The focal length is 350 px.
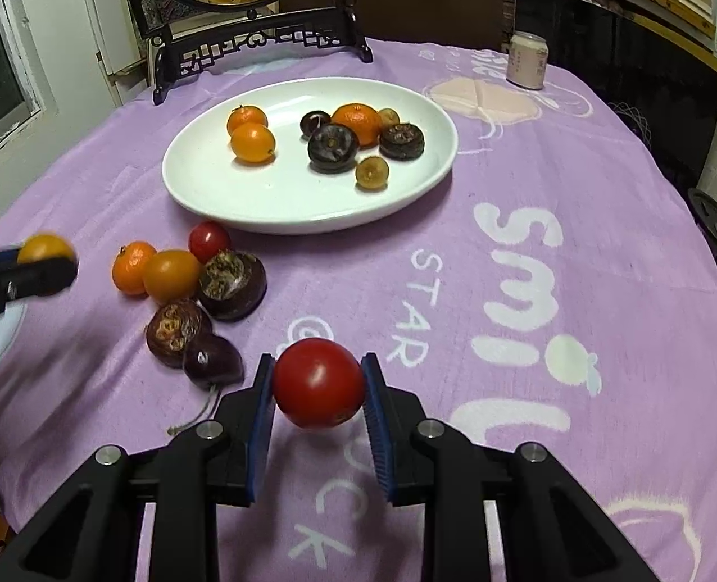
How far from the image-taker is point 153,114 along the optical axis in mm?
421

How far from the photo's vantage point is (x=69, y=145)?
36.33 inches

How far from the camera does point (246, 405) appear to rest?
0.090 metres

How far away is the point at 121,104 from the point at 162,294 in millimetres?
1543

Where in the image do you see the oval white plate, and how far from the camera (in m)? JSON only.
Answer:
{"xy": [270, 203], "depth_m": 0.249}

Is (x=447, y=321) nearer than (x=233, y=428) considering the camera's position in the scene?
No

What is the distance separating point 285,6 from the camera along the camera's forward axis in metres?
0.947

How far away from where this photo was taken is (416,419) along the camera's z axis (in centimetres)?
8.8

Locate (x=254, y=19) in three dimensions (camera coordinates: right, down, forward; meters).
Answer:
(-0.167, -0.474, 0.444)

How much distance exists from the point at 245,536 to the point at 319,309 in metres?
0.130

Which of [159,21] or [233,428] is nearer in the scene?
[233,428]

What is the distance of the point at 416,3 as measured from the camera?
86.6 cm

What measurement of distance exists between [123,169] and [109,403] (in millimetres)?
288

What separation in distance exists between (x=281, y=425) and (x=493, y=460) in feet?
0.361

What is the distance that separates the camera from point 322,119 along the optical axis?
0.288 m

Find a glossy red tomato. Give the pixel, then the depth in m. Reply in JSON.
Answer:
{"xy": [319, 382], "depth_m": 0.102}

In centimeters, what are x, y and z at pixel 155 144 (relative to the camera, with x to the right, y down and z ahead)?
(-23.9, -17.6, 33.5)

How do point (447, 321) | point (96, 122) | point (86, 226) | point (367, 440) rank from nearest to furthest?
point (367, 440) < point (447, 321) < point (86, 226) < point (96, 122)

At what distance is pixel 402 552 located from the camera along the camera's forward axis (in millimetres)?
117
